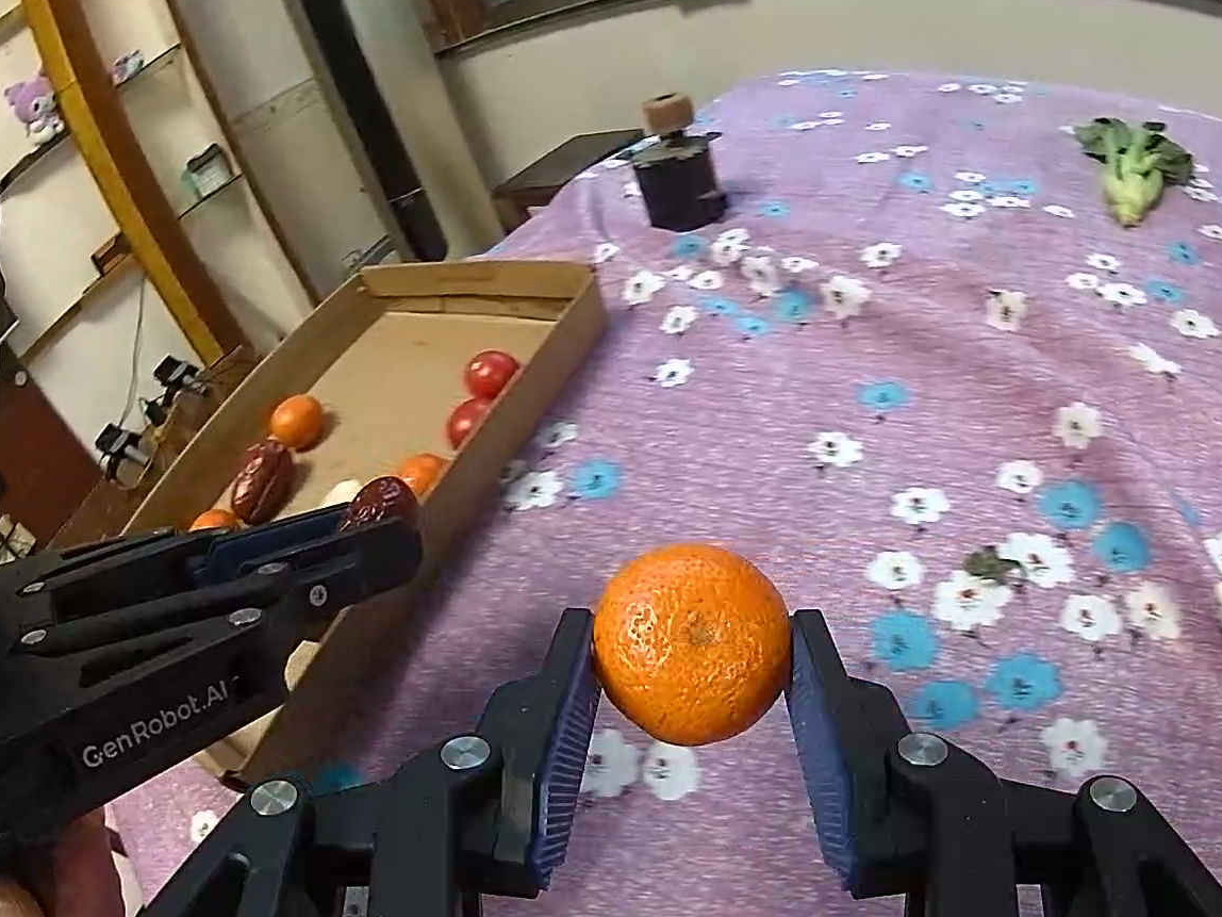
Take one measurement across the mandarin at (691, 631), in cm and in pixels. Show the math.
Actual size ≈ 3.6 cm
Endpoints: (691, 543), (691, 746)
Size in pixels = 746 − 543 = 203 px
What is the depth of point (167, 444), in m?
1.43
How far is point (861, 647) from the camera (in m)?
0.20
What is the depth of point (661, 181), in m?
0.41
